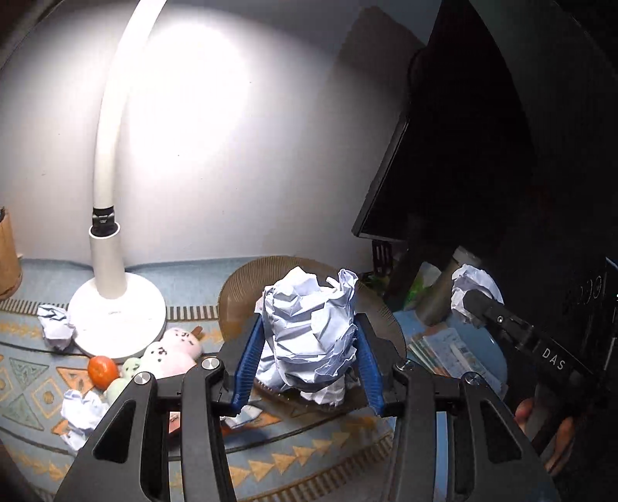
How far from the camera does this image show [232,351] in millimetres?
85

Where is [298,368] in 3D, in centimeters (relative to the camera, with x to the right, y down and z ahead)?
(-0.4, 5.4, 10.8)

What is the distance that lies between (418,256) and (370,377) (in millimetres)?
427

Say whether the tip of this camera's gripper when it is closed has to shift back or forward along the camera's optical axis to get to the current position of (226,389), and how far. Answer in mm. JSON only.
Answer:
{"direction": "back", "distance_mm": 62}

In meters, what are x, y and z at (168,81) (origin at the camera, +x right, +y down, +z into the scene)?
(-0.176, -0.225, 0.201)

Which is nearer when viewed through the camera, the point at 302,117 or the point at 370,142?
the point at 302,117

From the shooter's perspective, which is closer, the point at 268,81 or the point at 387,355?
the point at 387,355

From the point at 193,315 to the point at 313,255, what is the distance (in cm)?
27.1

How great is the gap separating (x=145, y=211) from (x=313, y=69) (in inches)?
12.91

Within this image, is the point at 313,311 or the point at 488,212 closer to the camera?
the point at 313,311

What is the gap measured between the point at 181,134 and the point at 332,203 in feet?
0.955

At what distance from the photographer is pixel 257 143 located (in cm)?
31.4

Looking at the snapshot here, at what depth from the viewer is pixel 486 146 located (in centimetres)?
33.5

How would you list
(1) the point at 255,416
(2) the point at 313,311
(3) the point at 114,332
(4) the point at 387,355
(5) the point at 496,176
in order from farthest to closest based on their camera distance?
(5) the point at 496,176 → (3) the point at 114,332 → (1) the point at 255,416 → (2) the point at 313,311 → (4) the point at 387,355

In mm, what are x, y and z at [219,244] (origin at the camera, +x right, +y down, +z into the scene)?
(-147, -24, 384)

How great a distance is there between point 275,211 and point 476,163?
0.407 m

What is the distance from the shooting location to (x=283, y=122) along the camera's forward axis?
1.016 ft

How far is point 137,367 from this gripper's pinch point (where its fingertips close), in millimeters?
205

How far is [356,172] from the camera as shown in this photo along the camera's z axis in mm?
420

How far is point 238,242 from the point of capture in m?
0.400

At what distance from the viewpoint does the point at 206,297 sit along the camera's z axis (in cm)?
35.6

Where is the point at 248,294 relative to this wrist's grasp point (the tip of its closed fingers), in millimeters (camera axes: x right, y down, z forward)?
(-86, 20, 213)

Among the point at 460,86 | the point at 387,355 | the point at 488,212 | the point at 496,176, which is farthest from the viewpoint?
the point at 488,212

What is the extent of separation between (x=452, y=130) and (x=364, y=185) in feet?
0.681

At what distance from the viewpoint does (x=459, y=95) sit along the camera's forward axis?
26.3cm

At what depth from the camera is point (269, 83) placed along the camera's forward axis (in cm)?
26.4

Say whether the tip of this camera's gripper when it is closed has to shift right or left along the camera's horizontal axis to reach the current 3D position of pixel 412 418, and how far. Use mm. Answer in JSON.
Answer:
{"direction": "right", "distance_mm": 31}
